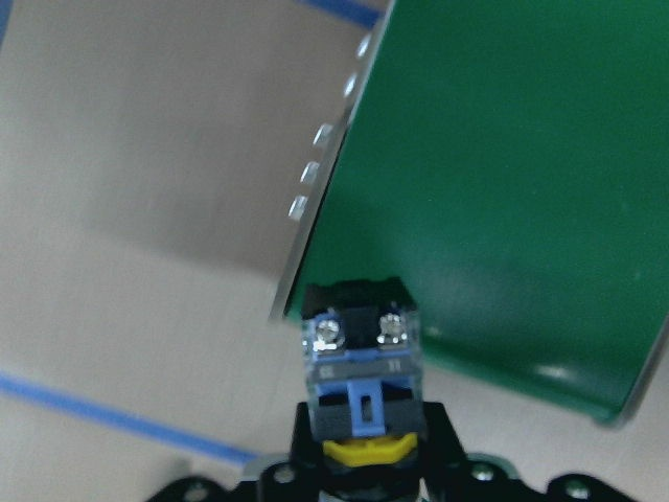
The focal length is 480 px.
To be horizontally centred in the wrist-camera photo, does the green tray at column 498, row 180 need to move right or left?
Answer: left
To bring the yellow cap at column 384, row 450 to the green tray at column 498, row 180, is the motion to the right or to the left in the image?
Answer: right
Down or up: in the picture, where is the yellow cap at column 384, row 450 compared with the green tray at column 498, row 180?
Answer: down
